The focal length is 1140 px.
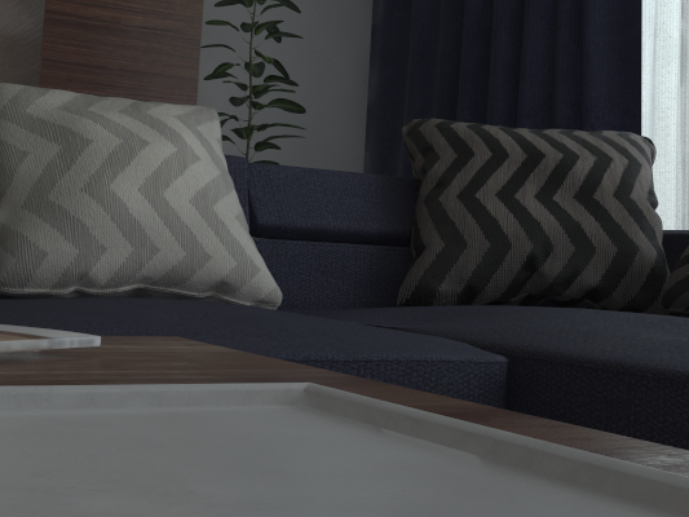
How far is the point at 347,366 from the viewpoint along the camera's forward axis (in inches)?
54.7

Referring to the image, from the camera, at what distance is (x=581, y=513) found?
0.94 feet

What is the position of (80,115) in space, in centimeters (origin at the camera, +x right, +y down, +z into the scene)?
(-46, -25, 201)

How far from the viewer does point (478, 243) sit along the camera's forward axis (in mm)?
2341

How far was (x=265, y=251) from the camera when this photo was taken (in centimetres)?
231

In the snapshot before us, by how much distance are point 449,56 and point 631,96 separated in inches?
38.9

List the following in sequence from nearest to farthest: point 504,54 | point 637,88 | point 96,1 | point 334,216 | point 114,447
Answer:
point 114,447, point 334,216, point 96,1, point 637,88, point 504,54

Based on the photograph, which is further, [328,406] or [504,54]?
[504,54]

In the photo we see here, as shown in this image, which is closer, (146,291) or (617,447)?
(617,447)

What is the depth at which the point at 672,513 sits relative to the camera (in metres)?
0.29

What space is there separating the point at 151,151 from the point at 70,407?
1.60m

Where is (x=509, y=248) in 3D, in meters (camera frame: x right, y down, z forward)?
(0.34, -0.02, 2.33)

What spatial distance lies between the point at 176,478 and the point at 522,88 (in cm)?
360

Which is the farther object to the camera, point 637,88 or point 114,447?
point 637,88

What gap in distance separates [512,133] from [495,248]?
0.32m

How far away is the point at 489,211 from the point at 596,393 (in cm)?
98

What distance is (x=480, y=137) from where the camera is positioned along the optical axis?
2.49 m

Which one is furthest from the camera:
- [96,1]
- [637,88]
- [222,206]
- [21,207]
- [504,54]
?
[504,54]

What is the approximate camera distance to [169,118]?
210 cm

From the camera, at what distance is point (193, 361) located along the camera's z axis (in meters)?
0.69

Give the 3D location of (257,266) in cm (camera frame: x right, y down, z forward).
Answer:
(-15, 1, 201)

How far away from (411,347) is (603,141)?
118 cm

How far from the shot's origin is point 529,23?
3780 mm
